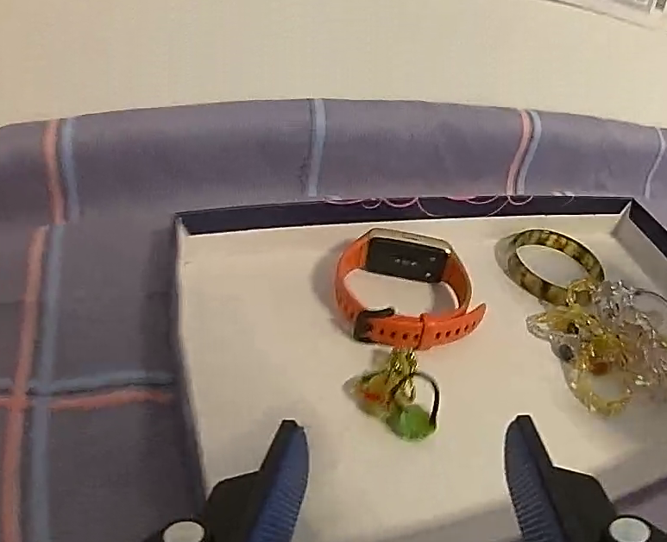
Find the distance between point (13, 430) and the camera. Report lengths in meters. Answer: 0.174 meters
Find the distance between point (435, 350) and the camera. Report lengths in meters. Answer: 0.236 meters
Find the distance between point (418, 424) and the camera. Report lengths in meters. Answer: 0.195 meters
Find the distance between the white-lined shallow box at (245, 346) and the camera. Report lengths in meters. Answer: 0.226 meters
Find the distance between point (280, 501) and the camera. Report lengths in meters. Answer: 0.093 meters
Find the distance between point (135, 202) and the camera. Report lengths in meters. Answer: 0.319 meters
